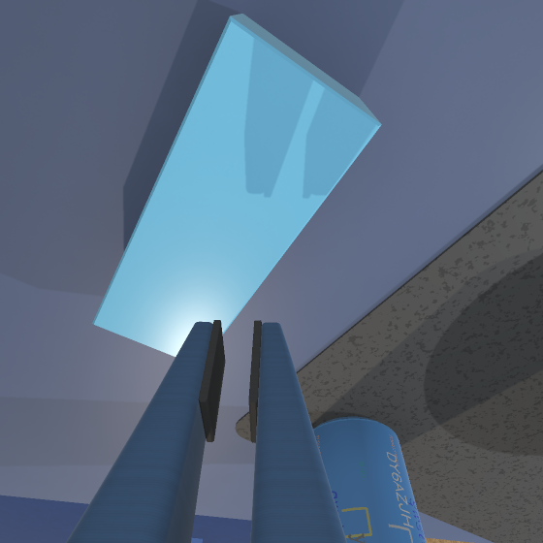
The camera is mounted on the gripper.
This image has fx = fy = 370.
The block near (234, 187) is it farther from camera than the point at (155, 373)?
No
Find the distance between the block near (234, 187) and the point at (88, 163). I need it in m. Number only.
0.074
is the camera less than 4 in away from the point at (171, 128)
No
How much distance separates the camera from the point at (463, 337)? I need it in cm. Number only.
20.0
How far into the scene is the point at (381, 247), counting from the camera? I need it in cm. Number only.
16.9
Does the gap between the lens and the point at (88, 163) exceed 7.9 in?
No
